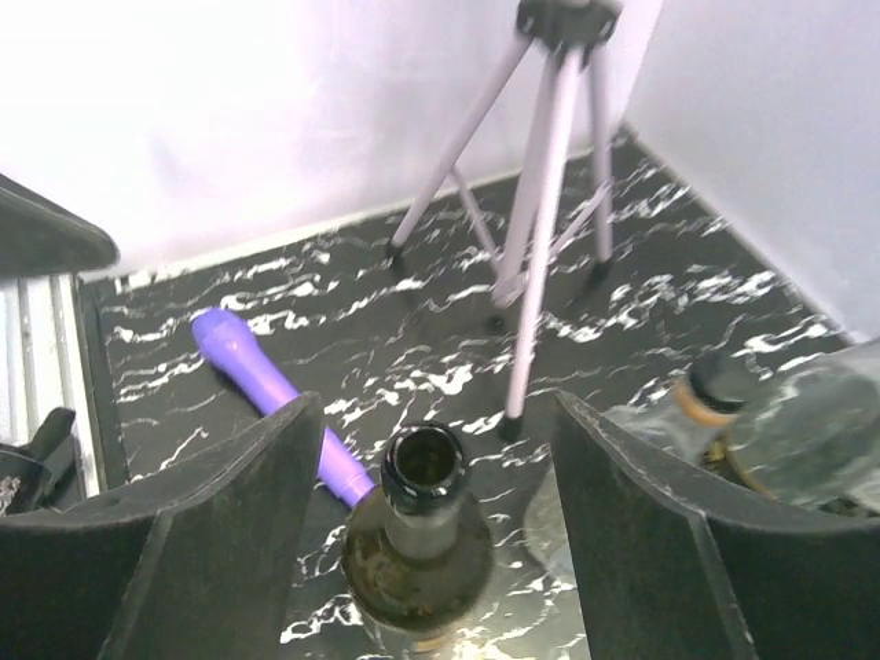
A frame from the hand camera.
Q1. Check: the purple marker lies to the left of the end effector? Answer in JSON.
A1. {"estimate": true}

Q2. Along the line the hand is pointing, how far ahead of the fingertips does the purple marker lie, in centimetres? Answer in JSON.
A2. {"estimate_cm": 22.7}

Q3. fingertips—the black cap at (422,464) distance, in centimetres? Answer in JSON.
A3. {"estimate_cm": 2.7}

